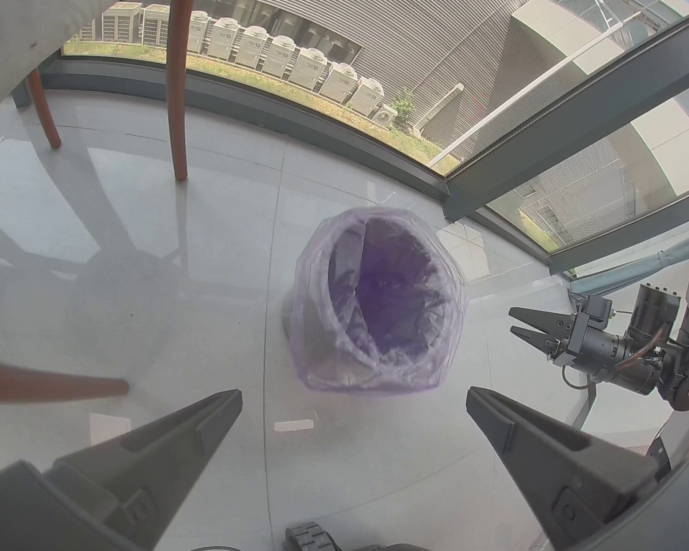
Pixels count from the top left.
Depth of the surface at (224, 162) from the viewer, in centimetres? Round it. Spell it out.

forty-nine centimetres

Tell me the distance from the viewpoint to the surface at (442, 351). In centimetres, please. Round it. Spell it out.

thirty-two centimetres

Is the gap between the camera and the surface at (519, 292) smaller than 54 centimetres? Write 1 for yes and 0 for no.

0

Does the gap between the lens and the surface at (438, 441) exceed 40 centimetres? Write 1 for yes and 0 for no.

1

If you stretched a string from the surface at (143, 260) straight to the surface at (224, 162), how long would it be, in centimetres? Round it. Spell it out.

twenty-eight centimetres

